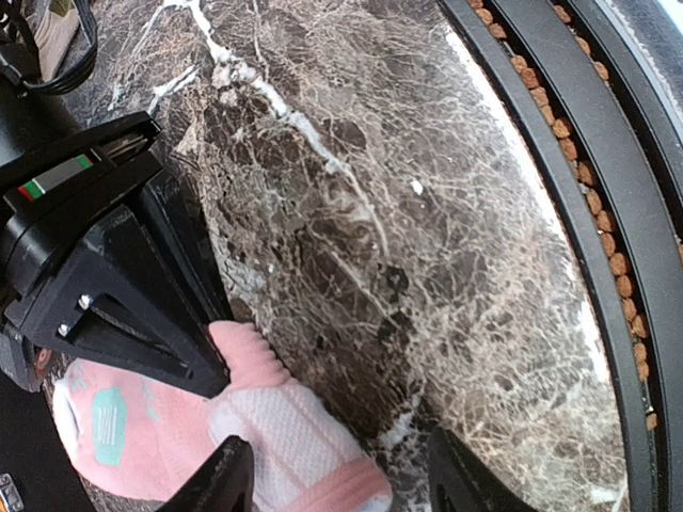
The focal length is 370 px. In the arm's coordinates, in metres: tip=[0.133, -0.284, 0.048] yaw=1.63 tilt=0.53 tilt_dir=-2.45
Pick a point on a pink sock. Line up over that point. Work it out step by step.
Pink sock: at (136, 434)
Spot straight below the gripper: (375, 401)
Offset right in the picture ≈ -0.113 m
Offset up in the picture ≈ -0.031 m
Picture right, in the arm's axes = (cos(yaw), sin(yaw)) = (cos(1.63), sin(1.63)) = (-0.059, 0.998)
Picture up, in the arm's axes = (-sin(yaw), cos(yaw)) = (-0.998, -0.059)
Move = offset right · picture right + offset up · picture up = -0.113 · (-0.059, 0.998) + (-0.031) · (-0.998, -0.059) = (0.038, -0.111) m
Target = tip + move = (0.133, -0.284) + (0.038, -0.111) = (0.171, -0.395) m
Distance to move = √(0.038² + (-0.111)²) = 0.117 m
Lined up to begin with (within 0.02 m)? 0.117 ≥ 0.02, so no
